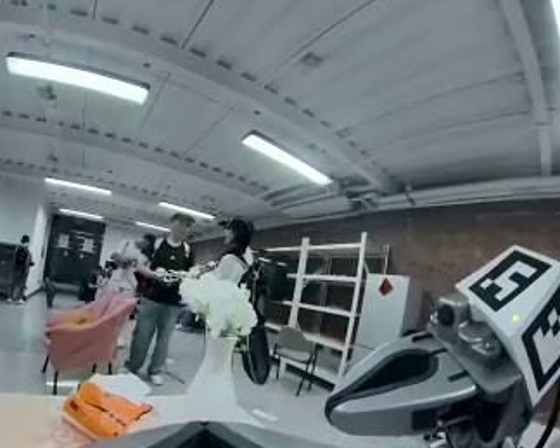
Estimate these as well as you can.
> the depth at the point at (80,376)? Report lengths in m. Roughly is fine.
1.7 metres
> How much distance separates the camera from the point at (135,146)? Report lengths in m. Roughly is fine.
3.5 metres
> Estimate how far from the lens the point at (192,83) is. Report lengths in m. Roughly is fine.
2.4 metres
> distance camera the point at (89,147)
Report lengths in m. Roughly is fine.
3.4 metres
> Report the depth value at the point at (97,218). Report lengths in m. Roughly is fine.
4.2 metres
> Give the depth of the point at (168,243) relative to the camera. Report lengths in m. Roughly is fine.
2.2 metres
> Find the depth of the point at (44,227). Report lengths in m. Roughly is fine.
3.9 metres
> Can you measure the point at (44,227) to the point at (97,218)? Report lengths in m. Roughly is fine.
1.2 metres
